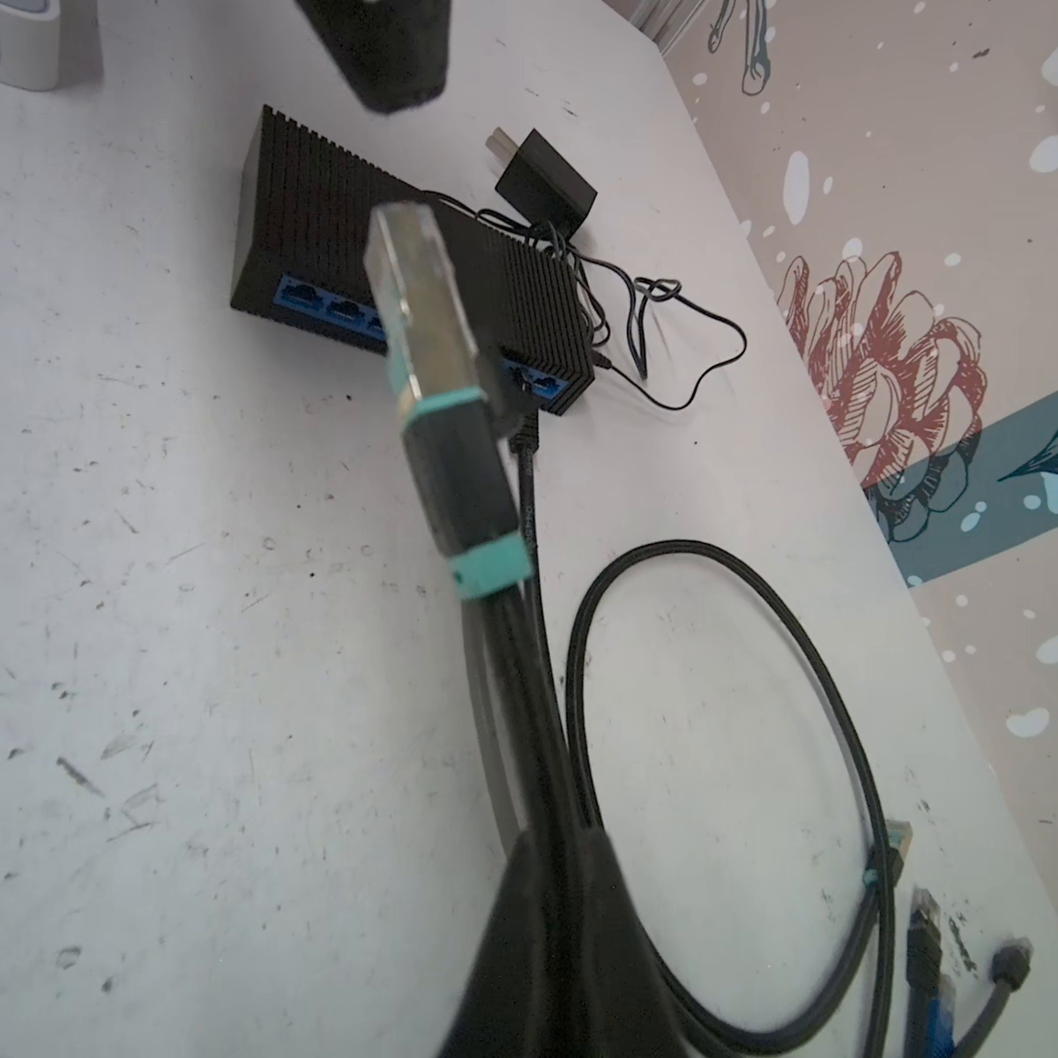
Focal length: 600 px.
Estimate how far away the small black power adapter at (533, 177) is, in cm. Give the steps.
Real size ~ 6.6 cm
Edges: (491, 135), (580, 224)
Size in the image = sqrt((580 - 491)**2 + (224 - 135)**2) = 126 px
Depth = focal length * real size / size in the image = 600 * 6.6 / 126 = 31.4 cm
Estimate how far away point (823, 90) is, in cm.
56.4
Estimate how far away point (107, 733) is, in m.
0.135
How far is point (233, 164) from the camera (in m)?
0.224
